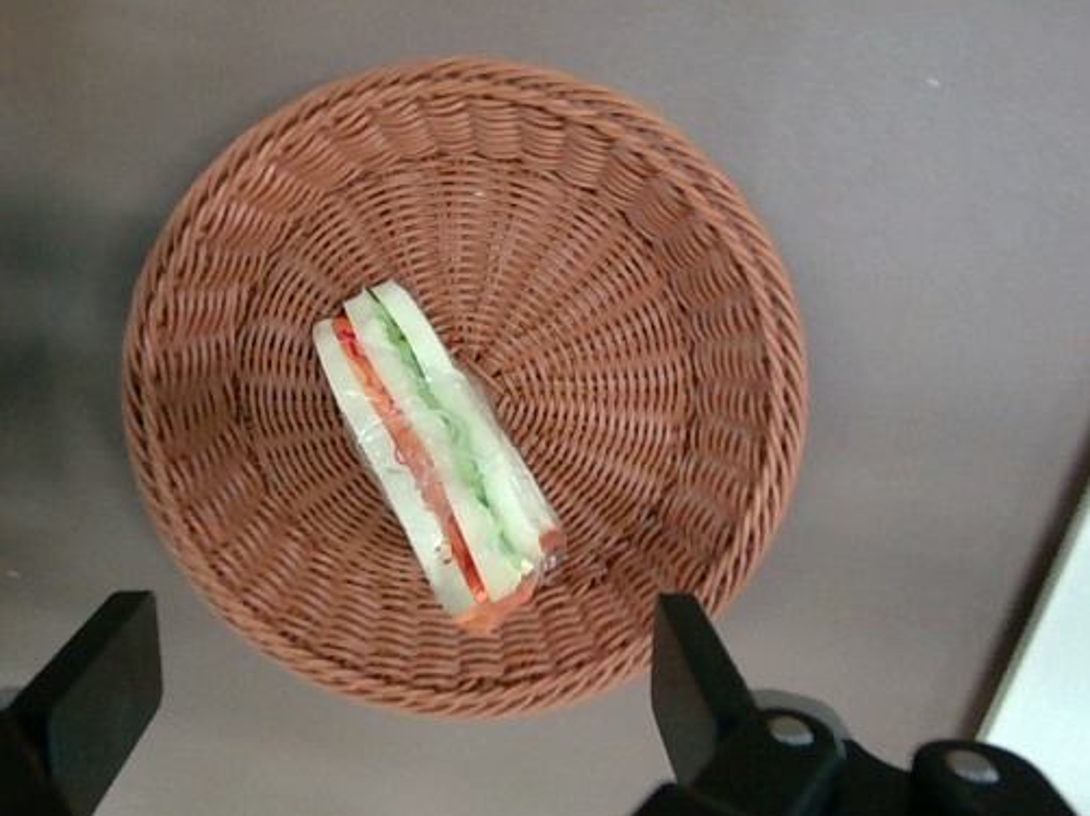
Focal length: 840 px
Real dimensions only: which is smaller, the sandwich or the round brown basket @ (582, 259)?
A: the round brown basket
B: the sandwich
Answer:
B
To move the sandwich @ (472, 508) onto the spot where the round brown basket @ (582, 259) is, which way and how far in camera left/right, up/down and forward/back?
A: 5.0 centimetres to the left, 9.9 centimetres down, 7.4 centimetres forward
B: 5.0 centimetres to the right, 9.9 centimetres down, 7.4 centimetres forward
C: 5.0 centimetres to the right, 9.9 centimetres up, 7.4 centimetres forward
D: 5.0 centimetres to the left, 9.9 centimetres up, 7.4 centimetres forward
Answer:
C
